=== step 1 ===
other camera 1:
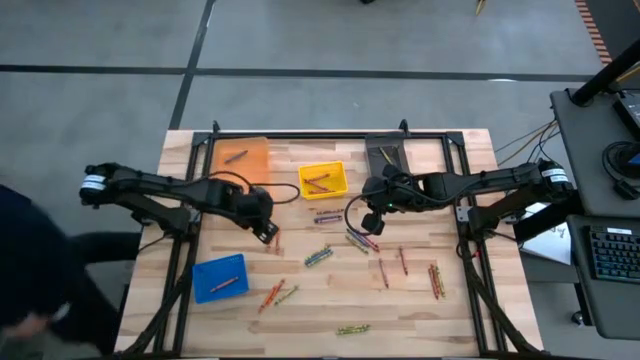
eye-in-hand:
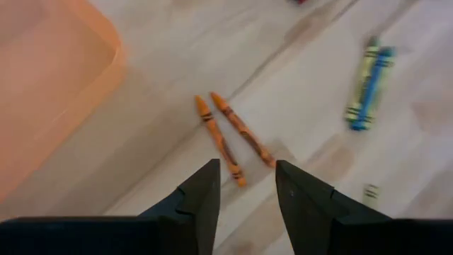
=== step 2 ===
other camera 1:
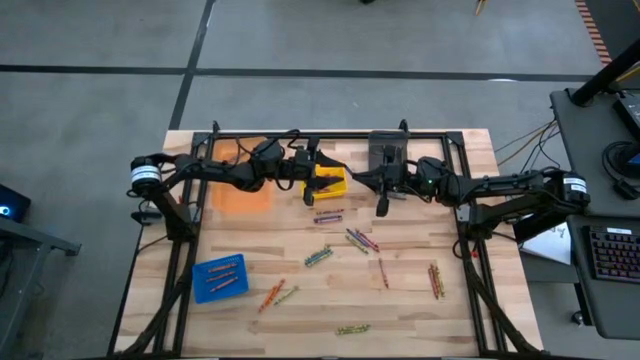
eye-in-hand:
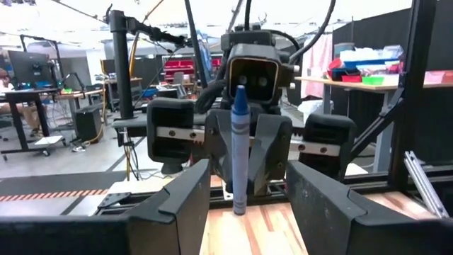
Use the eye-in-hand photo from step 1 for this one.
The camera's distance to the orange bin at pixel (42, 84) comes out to 18 centimeters.
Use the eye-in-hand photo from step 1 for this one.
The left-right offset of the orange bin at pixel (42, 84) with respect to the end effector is 16 centimeters to the left.
